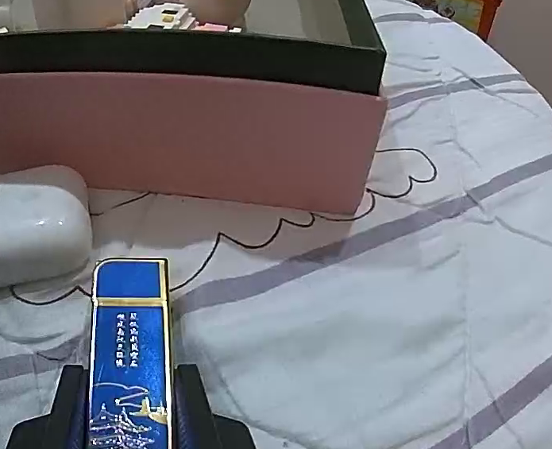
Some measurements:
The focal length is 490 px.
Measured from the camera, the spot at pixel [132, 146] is 0.145 metres away.
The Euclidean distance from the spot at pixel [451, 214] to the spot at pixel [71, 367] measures 0.135 metres.
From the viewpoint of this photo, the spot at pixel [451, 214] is 0.170 metres away.
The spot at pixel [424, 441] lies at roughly 0.113 metres from the camera.
